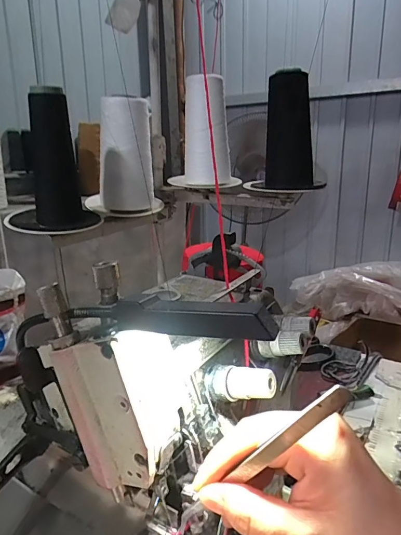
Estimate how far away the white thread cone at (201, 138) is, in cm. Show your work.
Edge pixels: (200, 73), (199, 188)
Physical size ≈ 18.8 cm
Size in pixels = √((200 - 199)² + (188 - 73)²) = 115 px
Focal length ≈ 390 px
Distance from the camera = focal length × physical size / size in pixels = 390 × 18.8 / 115 = 63.8 cm
